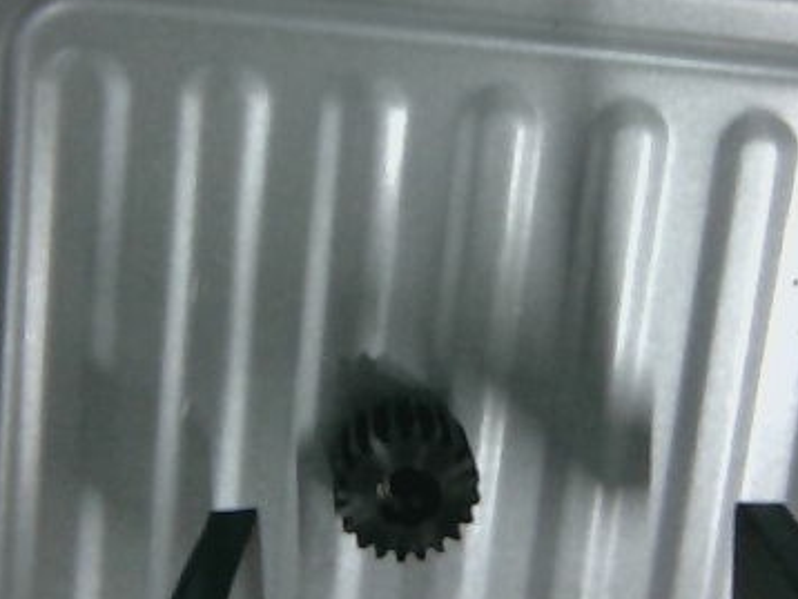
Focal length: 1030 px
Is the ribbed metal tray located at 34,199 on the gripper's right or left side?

left

